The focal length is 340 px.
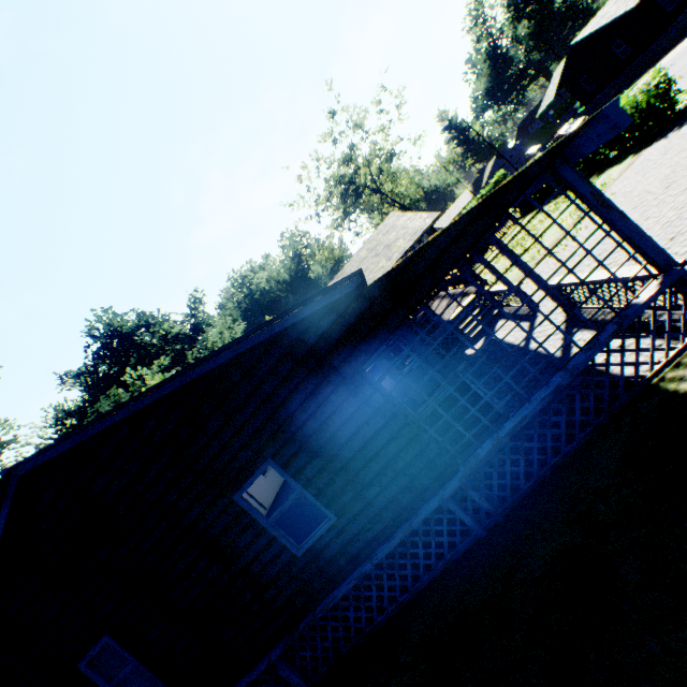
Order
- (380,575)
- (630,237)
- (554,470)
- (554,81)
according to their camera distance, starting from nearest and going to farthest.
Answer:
(630,237), (554,470), (380,575), (554,81)

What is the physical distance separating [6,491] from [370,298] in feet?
23.0

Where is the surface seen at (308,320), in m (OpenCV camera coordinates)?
(-0.57, -0.38, 5.63)

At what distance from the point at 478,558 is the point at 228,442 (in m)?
4.57

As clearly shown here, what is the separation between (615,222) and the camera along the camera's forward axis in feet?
16.6

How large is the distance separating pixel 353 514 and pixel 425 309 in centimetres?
1086

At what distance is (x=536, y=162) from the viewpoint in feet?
15.1

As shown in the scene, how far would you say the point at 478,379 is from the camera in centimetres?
1072

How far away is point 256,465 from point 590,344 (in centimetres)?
582

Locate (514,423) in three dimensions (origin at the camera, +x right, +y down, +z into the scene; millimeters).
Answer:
(2710, 1266, 5438)

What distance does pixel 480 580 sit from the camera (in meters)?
5.22

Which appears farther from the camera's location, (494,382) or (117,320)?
(117,320)

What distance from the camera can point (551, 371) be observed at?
7.76 m

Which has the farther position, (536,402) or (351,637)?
(351,637)

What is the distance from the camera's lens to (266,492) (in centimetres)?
1817

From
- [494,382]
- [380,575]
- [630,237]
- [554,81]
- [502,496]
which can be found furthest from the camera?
[554,81]

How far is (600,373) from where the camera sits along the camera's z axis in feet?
21.0

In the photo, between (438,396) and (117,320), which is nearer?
(438,396)

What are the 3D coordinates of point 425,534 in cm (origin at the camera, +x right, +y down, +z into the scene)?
(171, 397, 715)

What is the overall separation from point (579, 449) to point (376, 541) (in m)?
3.69

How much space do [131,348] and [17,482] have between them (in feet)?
146

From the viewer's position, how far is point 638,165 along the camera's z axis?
13.2 metres

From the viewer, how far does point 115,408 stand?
17.9 feet
